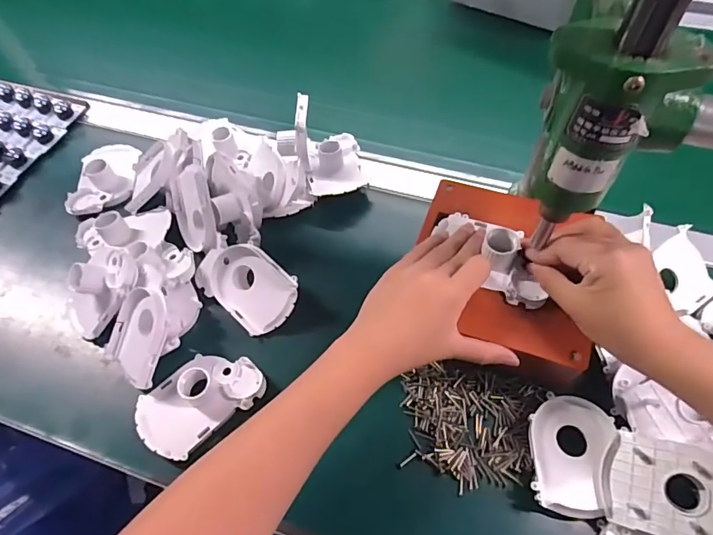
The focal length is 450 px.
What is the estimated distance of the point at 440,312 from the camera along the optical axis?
32.5 cm

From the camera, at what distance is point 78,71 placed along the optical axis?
51.91 inches

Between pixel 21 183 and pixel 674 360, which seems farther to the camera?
pixel 21 183

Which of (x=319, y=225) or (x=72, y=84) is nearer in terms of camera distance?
(x=319, y=225)

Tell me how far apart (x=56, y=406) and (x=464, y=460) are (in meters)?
0.356

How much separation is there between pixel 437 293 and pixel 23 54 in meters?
1.417

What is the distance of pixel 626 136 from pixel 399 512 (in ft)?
0.979

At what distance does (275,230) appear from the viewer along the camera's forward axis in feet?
1.622

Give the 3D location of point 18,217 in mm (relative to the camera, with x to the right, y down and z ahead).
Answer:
(-381, -57, 520)

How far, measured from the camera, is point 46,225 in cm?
51.0

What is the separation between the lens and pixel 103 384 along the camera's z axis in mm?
409

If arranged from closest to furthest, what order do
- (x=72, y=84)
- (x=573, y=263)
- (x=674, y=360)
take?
(x=674, y=360) → (x=573, y=263) → (x=72, y=84)

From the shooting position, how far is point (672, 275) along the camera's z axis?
1.354ft

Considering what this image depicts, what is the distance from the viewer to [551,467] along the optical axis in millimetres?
341

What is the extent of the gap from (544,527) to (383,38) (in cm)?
124.6

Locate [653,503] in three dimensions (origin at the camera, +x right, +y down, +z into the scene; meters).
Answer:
(0.205, 0.162, 0.308)

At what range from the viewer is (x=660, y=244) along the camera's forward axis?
0.410 m

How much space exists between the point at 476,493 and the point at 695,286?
0.280 m

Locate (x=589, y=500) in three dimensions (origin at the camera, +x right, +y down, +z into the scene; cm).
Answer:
(16.9, 16.9, 32.6)

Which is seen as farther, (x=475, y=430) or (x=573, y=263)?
(x=475, y=430)

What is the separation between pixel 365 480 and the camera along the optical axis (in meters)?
0.353

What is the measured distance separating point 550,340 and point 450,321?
0.083 meters

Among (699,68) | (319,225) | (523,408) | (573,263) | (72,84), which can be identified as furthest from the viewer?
(72,84)
